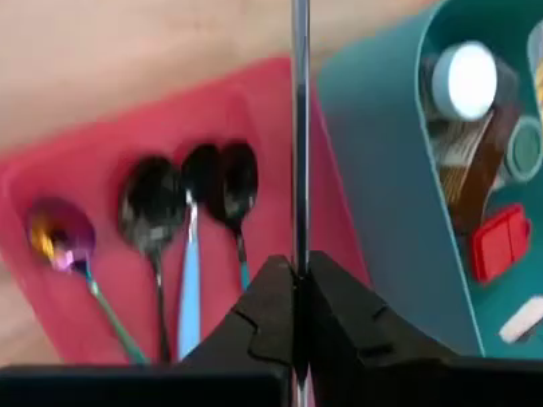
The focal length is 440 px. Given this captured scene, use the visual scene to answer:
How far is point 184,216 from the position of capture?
27.4 cm

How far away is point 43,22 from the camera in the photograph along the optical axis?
23.5 centimetres

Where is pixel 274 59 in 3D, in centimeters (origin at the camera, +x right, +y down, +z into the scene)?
(0.2, -10.4, 31.3)

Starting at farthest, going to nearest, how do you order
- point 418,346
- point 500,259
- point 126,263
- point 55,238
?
point 500,259 → point 126,263 → point 55,238 → point 418,346

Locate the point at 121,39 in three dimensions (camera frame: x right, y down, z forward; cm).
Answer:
(-9.1, -10.0, 25.8)

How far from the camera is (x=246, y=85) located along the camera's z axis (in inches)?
11.95

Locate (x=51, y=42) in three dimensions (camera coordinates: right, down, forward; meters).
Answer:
(-0.125, -0.092, 0.238)

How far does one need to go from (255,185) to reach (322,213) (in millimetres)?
68

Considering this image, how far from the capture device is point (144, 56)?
266 mm

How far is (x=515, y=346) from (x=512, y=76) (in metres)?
0.21

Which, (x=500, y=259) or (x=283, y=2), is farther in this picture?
(x=500, y=259)

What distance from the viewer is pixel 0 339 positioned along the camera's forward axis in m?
0.24

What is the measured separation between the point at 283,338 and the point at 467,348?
274 mm

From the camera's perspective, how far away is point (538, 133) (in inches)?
12.02

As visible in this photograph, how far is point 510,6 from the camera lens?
32.8 cm

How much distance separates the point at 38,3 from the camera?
23.2cm

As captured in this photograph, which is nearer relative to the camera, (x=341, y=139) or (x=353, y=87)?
(x=353, y=87)

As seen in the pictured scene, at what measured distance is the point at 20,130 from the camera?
23.6 cm

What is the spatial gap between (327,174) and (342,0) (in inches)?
5.42

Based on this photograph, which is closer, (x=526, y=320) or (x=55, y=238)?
(x=55, y=238)

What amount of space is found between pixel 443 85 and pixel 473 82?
0.02 meters

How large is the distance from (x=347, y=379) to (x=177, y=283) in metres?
0.24

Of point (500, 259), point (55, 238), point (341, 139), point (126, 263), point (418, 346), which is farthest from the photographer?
point (500, 259)
